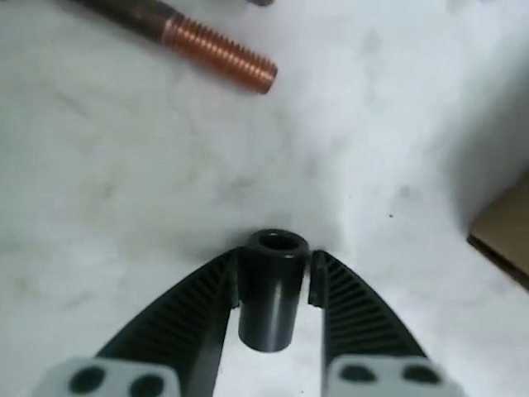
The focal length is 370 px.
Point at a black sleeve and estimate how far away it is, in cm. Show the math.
Pixel: (269, 308)
Edge pixels: (253, 349), (281, 229)
Span in the image = sqrt((281 - 253)**2 + (349 - 229)**2) = 123 px
Actual span ~ 4.1 cm
Distance from the camera = focal length * actual span / span in the image = 370 * 4.1 / 123 = 12.3 cm
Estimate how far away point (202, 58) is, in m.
0.11
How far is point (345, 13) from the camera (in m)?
0.11
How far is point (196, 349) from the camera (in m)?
0.09
